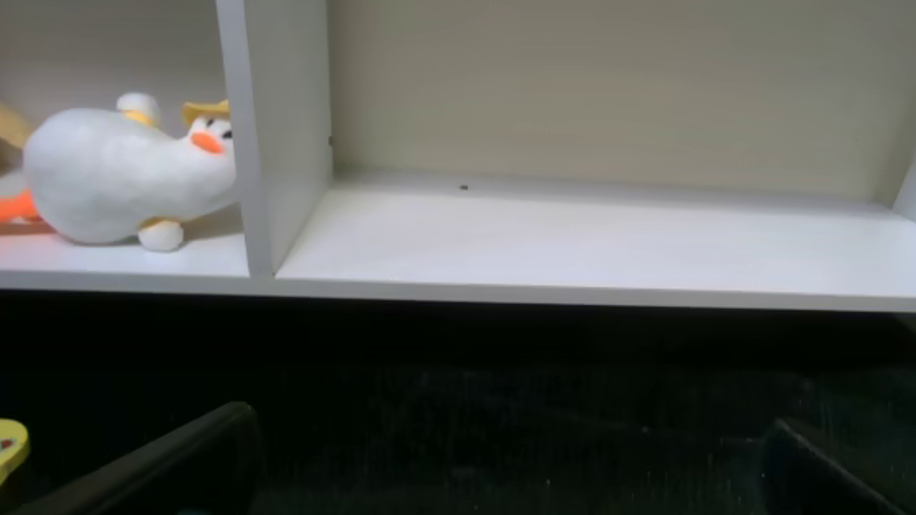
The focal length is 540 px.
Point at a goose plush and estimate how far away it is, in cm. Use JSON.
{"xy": [120, 181], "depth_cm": 28.7}
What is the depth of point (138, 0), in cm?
37.9
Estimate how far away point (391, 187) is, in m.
0.443
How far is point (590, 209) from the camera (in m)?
0.442
